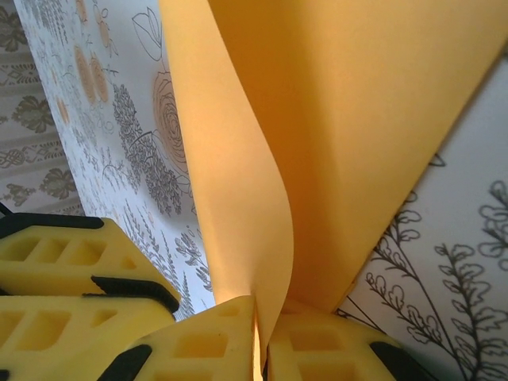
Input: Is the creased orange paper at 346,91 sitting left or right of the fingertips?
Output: right
